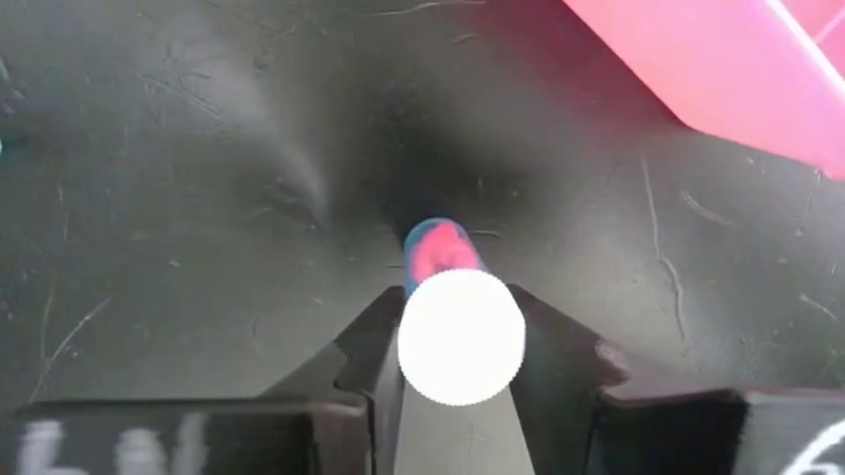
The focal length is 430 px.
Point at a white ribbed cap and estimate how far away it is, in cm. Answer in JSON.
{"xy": [462, 327], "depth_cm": 8.0}
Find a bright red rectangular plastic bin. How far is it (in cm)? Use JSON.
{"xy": [737, 60], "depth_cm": 8.4}
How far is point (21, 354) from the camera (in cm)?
14.8
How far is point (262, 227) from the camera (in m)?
0.140
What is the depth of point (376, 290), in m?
0.146
